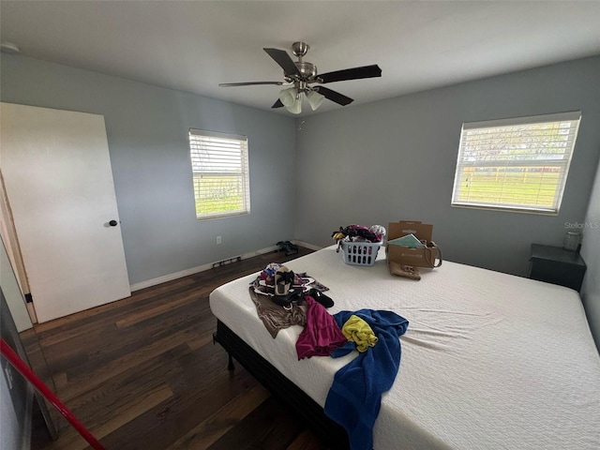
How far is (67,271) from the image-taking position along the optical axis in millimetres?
2348

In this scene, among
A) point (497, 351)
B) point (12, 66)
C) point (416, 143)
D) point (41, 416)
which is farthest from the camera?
point (416, 143)

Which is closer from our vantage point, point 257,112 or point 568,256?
point 568,256

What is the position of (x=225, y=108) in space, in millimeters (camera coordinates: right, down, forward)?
(-1054, -1651, 3305)

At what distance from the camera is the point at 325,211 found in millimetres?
4141

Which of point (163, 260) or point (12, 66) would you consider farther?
point (163, 260)

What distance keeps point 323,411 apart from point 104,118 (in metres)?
3.18

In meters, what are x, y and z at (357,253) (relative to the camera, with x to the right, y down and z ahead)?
(0.51, 0.25, 2.07)

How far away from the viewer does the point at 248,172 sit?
12.3 ft

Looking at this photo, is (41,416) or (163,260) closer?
(41,416)

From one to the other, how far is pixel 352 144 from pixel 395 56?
1586 millimetres

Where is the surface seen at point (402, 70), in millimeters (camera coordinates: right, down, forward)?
(1002, -1505, 2279)

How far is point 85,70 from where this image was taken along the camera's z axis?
7.46 feet

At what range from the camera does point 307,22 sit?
156cm

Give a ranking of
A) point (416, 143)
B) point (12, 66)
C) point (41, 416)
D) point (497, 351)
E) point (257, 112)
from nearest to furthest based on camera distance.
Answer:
point (497, 351) → point (41, 416) → point (12, 66) → point (416, 143) → point (257, 112)

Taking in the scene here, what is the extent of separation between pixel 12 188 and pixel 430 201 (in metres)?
4.23

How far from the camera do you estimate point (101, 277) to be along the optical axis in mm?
2553

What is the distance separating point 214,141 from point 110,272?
6.80ft

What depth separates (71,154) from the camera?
7.34ft

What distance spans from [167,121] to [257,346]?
2.84m

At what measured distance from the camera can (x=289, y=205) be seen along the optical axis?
14.9 ft

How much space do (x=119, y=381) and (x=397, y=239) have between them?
237 cm

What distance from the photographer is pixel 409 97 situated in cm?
293
